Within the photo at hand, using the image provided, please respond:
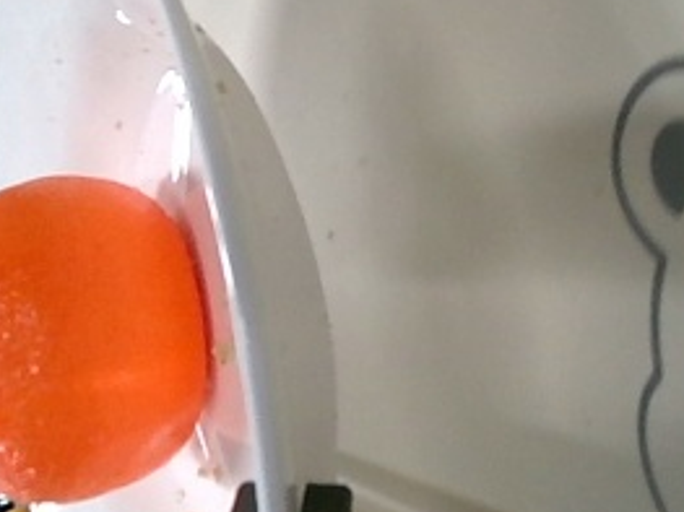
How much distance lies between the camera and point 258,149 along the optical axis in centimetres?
17.0

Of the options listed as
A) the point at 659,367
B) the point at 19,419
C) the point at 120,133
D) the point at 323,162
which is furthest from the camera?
the point at 323,162

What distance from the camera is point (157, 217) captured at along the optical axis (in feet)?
0.780

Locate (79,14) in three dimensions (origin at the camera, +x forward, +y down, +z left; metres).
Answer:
(0.253, -0.062, 0.067)

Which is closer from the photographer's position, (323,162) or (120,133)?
(120,133)

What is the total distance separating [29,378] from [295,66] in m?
0.126

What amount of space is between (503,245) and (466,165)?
0.020m

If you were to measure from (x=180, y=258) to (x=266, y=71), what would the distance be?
0.102 meters

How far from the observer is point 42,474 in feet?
0.723

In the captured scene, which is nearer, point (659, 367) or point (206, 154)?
point (206, 154)

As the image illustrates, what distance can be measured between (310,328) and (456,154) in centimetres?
7.3

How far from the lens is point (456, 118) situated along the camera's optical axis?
223 millimetres

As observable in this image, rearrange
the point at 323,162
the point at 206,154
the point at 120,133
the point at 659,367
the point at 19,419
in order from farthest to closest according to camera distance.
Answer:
1. the point at 323,162
2. the point at 120,133
3. the point at 19,419
4. the point at 659,367
5. the point at 206,154

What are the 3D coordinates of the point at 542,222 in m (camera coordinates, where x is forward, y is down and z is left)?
(0.202, -0.007, -0.040)

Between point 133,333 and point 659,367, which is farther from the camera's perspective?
point 133,333

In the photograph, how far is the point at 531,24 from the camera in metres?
0.194

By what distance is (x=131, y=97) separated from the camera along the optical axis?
255 mm

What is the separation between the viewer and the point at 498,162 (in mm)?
212

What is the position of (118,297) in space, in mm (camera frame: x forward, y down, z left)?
(220, 9, 48)

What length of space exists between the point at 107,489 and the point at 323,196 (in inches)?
4.11

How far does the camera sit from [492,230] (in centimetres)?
21.9

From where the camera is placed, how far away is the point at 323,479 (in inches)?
6.58

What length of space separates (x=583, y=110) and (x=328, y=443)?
0.250 feet
